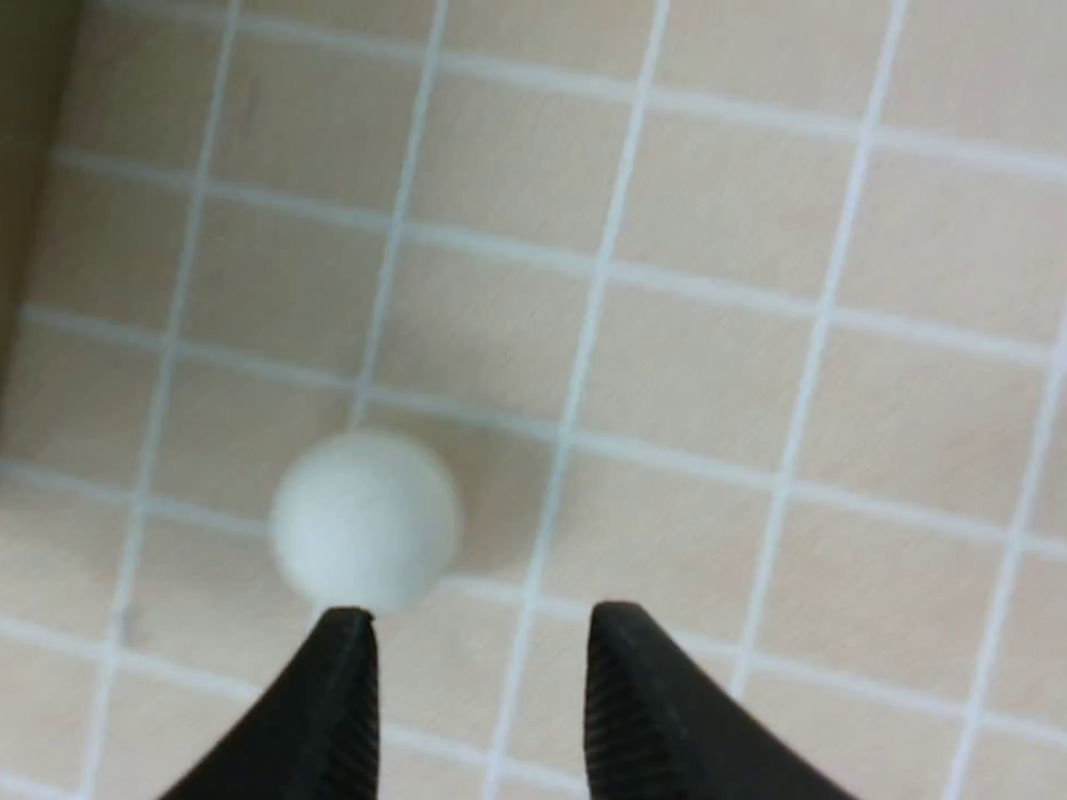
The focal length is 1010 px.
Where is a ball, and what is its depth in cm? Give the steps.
Location: (365, 518)
Edges: (273, 507), (460, 533)
Apparent size = sqrt((460 - 273)**2 + (533 - 507)**2) = 189 px
Actual size ~ 4.3 cm
Depth = focal length * actual size / apparent size = 1010 * 4.3 / 189 = 23.0 cm
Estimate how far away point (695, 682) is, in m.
0.094
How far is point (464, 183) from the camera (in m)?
0.225
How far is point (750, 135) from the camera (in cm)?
21.5
